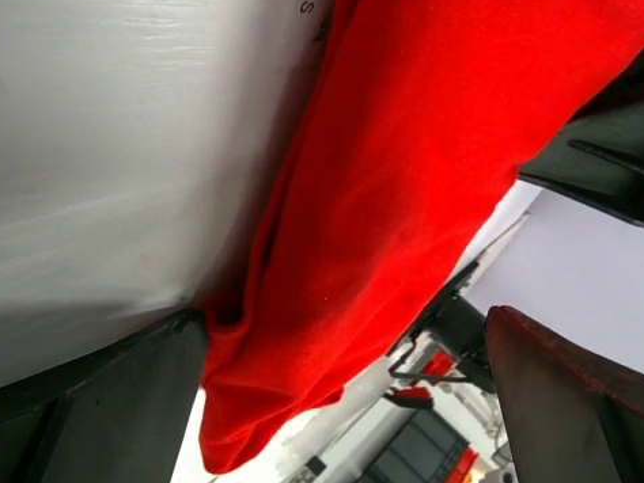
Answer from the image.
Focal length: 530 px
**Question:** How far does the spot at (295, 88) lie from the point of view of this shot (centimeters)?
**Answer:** 11.2 centimetres

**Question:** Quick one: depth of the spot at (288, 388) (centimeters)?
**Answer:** 16.0 centimetres

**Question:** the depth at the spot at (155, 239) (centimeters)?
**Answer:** 11.3 centimetres

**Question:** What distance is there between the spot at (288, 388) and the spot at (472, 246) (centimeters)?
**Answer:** 46.3 centimetres

